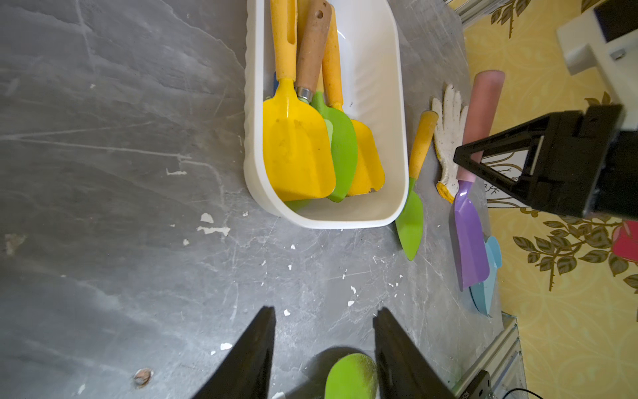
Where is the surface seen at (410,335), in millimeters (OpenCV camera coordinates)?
(125, 183, 307)

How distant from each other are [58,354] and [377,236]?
0.28 m

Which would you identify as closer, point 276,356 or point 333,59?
point 276,356

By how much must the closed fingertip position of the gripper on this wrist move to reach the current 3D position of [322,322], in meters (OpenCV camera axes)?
(0.003, 0.073, 0.133)

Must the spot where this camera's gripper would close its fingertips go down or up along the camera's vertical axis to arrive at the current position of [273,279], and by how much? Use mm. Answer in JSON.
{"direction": "down", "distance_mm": 23}

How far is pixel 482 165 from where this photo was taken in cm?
20.4

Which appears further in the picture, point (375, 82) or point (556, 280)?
point (556, 280)

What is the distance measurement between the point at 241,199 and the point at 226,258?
4.7 centimetres

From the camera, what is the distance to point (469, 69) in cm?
60.4

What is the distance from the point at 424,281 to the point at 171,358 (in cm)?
32.2

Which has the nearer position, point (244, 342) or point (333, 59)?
point (244, 342)

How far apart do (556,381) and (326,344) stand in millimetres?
631

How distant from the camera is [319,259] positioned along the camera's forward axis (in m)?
0.23

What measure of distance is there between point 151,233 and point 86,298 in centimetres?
4.6

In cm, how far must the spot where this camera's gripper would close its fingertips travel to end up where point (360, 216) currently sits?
11.6

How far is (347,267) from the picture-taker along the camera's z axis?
25.6 centimetres

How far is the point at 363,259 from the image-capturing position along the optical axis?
0.27 m

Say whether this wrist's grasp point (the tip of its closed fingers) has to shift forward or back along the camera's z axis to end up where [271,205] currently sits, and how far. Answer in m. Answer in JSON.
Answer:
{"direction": "forward", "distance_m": 0.056}

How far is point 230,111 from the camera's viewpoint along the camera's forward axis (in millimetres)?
198

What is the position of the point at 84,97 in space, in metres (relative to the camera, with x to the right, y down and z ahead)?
(-0.153, -0.058, 0.144)

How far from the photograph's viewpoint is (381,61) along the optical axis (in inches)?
10.30

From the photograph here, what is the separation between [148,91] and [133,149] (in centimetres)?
4.3

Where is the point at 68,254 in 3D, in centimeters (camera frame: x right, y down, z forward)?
(-15.0, 3.4, 13.2)

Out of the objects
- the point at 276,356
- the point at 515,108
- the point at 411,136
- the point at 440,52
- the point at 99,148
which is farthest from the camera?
the point at 515,108

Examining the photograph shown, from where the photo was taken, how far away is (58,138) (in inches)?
5.33

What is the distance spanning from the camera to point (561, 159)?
0.485 ft

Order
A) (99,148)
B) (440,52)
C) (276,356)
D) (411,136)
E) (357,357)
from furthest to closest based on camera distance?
(440,52)
(411,136)
(357,357)
(276,356)
(99,148)
